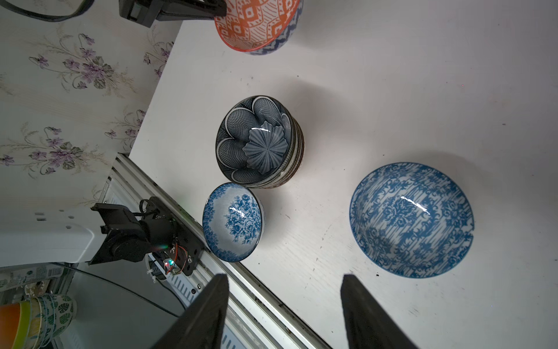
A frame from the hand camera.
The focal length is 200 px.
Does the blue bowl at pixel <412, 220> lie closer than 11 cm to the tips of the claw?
no
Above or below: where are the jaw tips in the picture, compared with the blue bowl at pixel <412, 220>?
below
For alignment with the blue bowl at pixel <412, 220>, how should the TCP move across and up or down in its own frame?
right 16.7 cm, then down 7.4 cm
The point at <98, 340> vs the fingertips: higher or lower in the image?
lower
